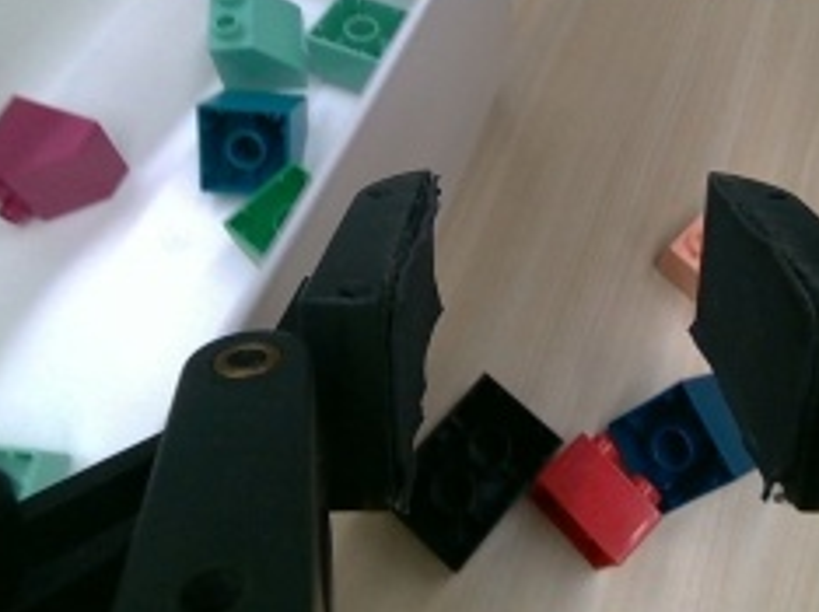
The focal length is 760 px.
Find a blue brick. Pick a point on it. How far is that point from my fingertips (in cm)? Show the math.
Where the fingertips would meet: at (571, 249), depth ≈ 11.4 cm
Blue brick: at (253, 120), depth ≈ 26.3 cm
Forward = object depth − fingertip depth = 26.3 − 11.4 = 14.9 cm
Right of the fingertips ≈ -9.7 cm
Down from the fingertips ≈ -3.5 cm
Total distance = √(forward² + right² + down²) = √(14.9² + (-9.7)² + (-3.5)²) = 18.1 cm
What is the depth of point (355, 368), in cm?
7.4
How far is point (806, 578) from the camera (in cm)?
23.3
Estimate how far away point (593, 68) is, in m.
0.322
